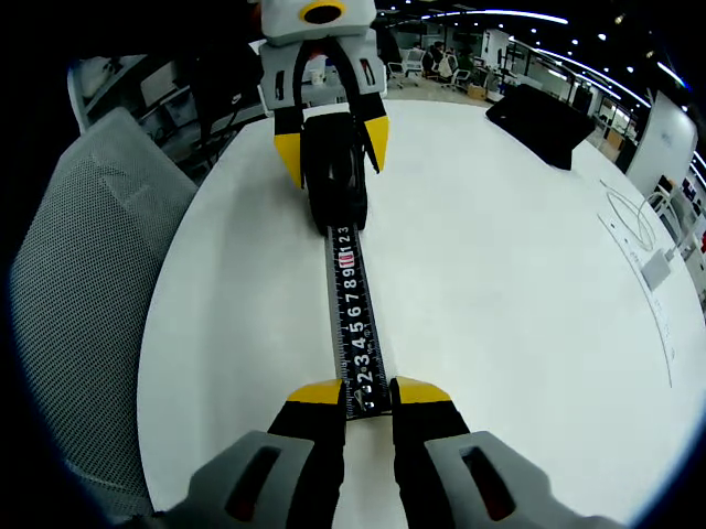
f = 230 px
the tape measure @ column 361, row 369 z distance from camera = 12.0 cm
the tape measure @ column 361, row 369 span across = 2.4 cm
